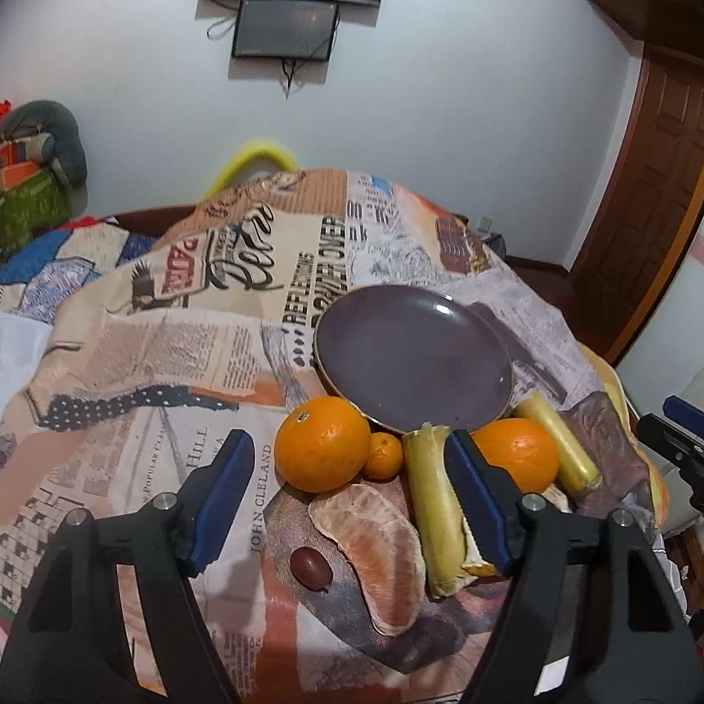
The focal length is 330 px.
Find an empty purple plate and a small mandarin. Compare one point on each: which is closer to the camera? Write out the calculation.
Empty purple plate: pixel (412, 358), depth ≈ 31.6 cm
Small mandarin: pixel (384, 456), depth ≈ 21.1 cm
Depths: 21.1 < 31.6
Closer to the camera: small mandarin
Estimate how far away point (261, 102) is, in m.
1.08
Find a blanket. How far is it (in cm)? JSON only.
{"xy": [177, 347], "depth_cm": 26.5}
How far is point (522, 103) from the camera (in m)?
1.22
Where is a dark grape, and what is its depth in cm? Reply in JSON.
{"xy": [312, 567], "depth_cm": 14.9}
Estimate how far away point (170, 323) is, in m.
0.28
